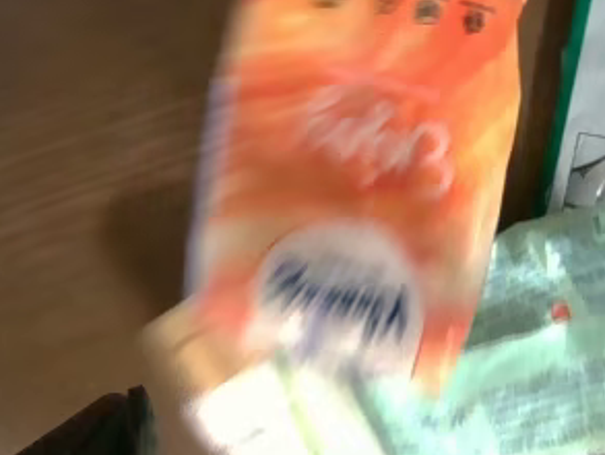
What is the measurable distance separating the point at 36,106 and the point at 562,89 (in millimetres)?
183

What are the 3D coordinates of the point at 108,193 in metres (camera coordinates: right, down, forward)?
(-0.069, -0.013, 0.247)

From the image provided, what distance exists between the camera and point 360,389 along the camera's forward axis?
8.11 inches

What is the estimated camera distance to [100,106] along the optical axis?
243 millimetres

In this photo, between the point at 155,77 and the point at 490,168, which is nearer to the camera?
the point at 490,168

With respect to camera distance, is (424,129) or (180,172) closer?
(424,129)

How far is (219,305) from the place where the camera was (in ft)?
0.431

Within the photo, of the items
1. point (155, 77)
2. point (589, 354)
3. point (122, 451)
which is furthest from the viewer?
point (155, 77)

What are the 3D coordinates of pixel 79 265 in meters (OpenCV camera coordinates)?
(-0.080, 0.013, 0.252)

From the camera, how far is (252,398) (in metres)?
0.193

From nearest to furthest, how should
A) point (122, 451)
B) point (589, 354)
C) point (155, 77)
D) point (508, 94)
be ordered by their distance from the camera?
point (122, 451) < point (508, 94) < point (589, 354) < point (155, 77)

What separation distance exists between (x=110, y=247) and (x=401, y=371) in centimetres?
15.1

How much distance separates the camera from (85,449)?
0.081m

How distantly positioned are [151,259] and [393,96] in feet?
0.499

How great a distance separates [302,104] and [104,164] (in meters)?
0.143

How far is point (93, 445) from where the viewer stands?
83mm

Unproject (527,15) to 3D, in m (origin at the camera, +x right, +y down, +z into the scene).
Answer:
(0.076, -0.071, 0.216)

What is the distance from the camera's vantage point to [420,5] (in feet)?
0.376

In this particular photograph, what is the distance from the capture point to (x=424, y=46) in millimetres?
114

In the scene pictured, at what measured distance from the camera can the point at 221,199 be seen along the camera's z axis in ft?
0.422

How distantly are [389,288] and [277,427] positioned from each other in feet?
0.280

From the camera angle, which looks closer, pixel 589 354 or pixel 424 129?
pixel 424 129

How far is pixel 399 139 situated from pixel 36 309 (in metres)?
0.185
